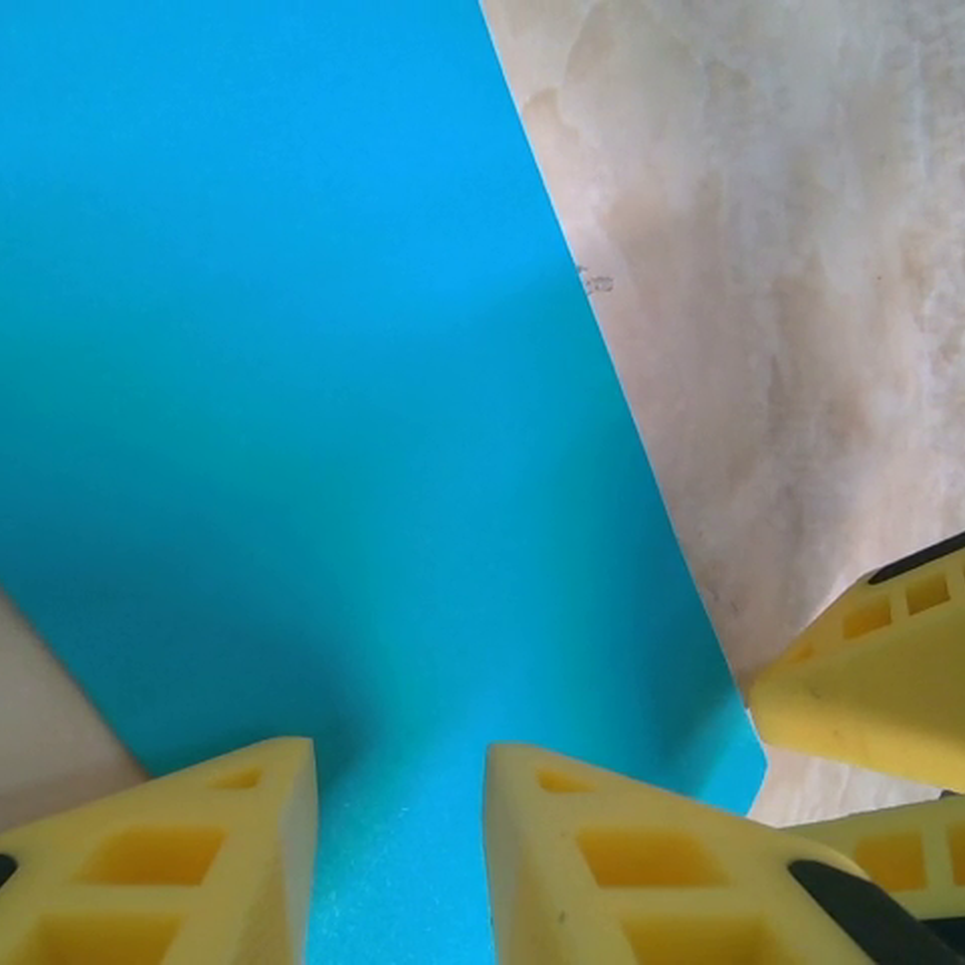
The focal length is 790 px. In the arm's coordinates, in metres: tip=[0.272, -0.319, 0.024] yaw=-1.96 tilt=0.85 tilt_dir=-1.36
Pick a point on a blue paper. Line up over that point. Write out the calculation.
Blue paper: pixel (198, 292)
Where the gripper would land: (338, 753)
Gap right in the picture ≈ -0.020 m
Gap up in the picture ≈ 0.056 m
Picture right, in the arm's axes = (cos(yaw), sin(yaw)) = (cos(-1.96), sin(-1.96)) = (-0.379, -0.925)
Picture up, in the arm's axes = (-sin(yaw), cos(yaw)) = (0.925, -0.379)
Move = gap right * picture right + gap up * picture up = -0.020 * (-0.379, -0.925) + 0.056 * (0.925, -0.379) = (0.059, -0.003) m
Goal = tip + move = (0.272, -0.319) + (0.059, -0.003) = (0.331, -0.322) m
Distance to move = sqrt(0.059^2 + (-0.003)^2) = 0.059 m
Already lined up (within 0.02 m)? 0.059 >= 0.02, so no
